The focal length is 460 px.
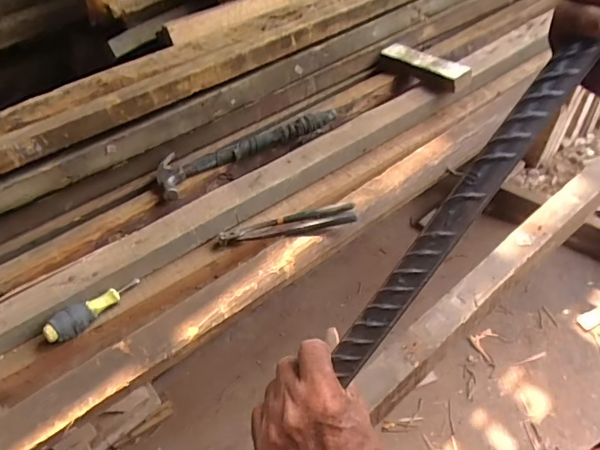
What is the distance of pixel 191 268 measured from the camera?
697 millimetres

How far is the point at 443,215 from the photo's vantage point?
0.328m

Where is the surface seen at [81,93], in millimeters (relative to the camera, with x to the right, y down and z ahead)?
(-371, -222, 764)

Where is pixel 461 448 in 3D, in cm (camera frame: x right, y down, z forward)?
(41.9, 58.0, 118.8)

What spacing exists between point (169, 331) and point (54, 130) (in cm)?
35.6

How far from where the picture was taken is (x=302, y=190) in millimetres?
774

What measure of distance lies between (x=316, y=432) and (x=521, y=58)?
2.691 feet

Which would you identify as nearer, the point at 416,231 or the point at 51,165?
the point at 51,165

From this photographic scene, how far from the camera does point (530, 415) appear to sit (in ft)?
4.005

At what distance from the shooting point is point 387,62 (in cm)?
91.2

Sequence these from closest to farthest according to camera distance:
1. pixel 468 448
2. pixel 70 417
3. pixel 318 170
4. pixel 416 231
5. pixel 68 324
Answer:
1. pixel 70 417
2. pixel 68 324
3. pixel 318 170
4. pixel 468 448
5. pixel 416 231

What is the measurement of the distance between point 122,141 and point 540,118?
2.076ft

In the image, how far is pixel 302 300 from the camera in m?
1.493

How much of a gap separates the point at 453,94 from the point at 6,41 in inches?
44.95

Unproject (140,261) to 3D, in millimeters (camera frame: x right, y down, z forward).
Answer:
(-234, 54, 663)

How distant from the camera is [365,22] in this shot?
2.811 feet

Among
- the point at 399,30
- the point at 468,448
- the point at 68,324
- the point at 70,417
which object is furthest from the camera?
the point at 468,448

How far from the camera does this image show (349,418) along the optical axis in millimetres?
331

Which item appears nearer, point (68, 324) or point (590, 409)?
point (68, 324)

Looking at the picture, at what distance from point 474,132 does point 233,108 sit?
16.95 inches

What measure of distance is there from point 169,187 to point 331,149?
272 millimetres

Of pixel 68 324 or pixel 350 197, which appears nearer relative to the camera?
pixel 68 324

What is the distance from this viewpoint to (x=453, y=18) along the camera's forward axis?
0.925 meters
